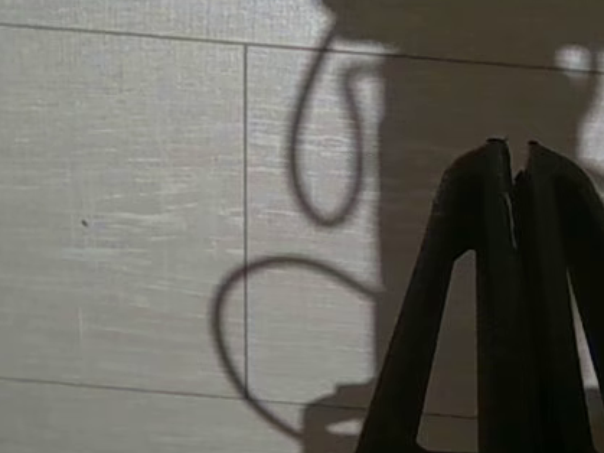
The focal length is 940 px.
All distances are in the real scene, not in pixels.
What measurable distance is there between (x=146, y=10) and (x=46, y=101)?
0.069m

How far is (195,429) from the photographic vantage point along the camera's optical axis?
533 millimetres

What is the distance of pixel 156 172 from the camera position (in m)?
0.472

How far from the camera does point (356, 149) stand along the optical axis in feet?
1.479

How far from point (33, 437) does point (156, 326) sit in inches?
4.30

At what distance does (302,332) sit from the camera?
496 mm

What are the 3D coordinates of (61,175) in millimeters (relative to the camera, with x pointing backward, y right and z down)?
(-481, -117, -26)

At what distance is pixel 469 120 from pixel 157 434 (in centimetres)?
25.1

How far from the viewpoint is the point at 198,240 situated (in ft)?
1.586

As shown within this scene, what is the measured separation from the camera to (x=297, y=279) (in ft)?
1.587

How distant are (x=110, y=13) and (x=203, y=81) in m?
0.051

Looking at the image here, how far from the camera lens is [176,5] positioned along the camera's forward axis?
43.6 cm

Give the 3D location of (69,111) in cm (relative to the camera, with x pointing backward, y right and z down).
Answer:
(-46.7, -10.9, -5.5)

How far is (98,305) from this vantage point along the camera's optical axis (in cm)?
50.9

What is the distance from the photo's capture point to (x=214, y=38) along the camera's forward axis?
0.440 metres

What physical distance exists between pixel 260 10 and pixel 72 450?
0.914ft

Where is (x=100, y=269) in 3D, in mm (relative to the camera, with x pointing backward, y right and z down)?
(-500, -102, 22)
